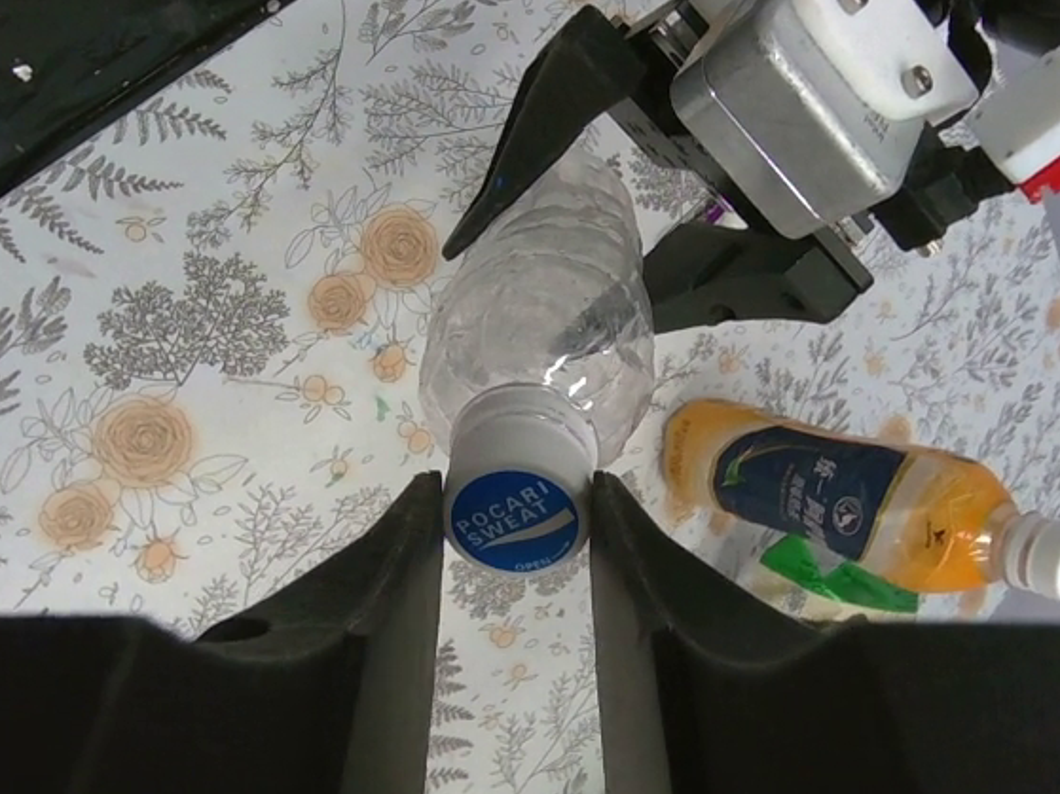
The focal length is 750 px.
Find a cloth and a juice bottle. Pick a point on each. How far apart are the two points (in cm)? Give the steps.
Cloth: at (173, 338), depth: about 32.6 cm
Juice bottle: at (924, 518), depth: about 30.9 cm
Difference in the image plane: about 33.0 cm
Depth difference = 32.6 - 30.9 = 1.7 cm
Distance = sqrt(difference in the image plane^2 + depth difference^2) = sqrt(33.0^2 + 1.7^2) = 33.0 cm
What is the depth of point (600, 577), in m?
0.092
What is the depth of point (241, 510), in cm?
35.0
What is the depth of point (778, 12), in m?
0.125
